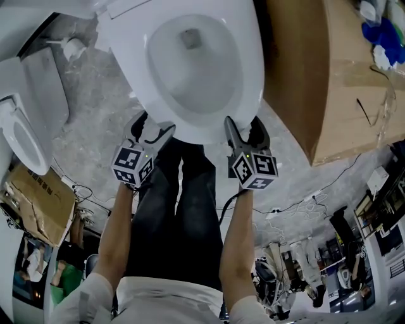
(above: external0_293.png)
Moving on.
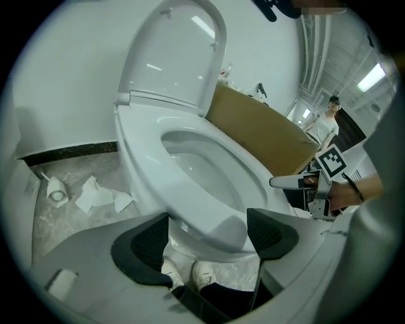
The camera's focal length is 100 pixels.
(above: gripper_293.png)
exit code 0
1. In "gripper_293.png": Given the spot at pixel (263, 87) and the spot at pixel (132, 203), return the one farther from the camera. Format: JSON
{"answer": "spot at pixel (263, 87)"}
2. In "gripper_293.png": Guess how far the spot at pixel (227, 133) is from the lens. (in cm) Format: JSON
{"answer_cm": 42.7}
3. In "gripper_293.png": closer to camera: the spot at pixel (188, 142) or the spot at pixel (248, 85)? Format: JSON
{"answer": "spot at pixel (188, 142)"}
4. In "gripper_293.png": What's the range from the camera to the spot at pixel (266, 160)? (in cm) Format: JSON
{"answer_cm": 32.9}
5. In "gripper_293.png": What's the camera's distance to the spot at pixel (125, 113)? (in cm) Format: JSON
{"answer_cm": 17.6}
